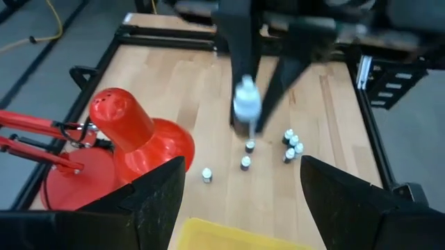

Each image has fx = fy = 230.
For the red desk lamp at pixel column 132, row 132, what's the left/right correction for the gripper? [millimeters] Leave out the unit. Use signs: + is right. -121
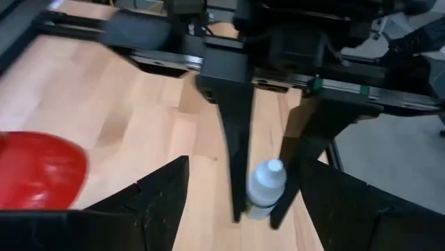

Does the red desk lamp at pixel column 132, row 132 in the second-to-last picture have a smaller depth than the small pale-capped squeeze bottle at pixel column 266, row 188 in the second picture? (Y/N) N
